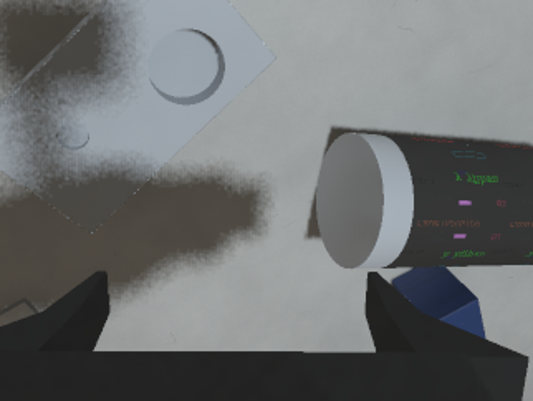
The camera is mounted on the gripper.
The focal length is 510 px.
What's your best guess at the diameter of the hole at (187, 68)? 0.032 m.
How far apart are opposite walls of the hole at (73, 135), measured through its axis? 0.013 m.
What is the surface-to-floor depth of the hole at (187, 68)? 0.012 m.
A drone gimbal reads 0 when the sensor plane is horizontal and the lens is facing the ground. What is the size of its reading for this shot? 33°.
